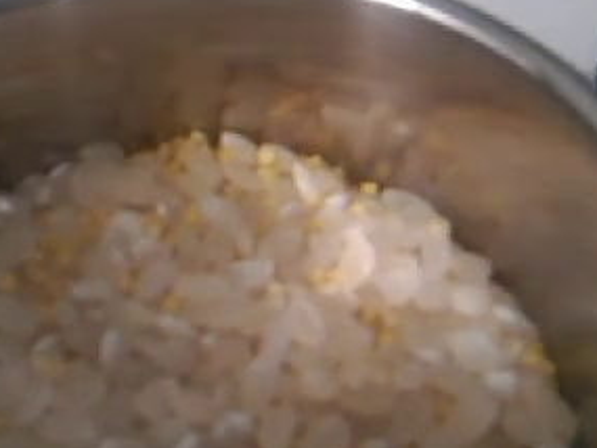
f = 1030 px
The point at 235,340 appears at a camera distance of ten centimetres.
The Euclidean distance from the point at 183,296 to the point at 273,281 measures one centimetre.
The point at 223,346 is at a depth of ten centimetres.
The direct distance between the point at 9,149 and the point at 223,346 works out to three centimetres.
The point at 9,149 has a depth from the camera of eleven centimetres.
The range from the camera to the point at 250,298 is ten centimetres.
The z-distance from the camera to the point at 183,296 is eleven centimetres.
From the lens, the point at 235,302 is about ten centimetres away.
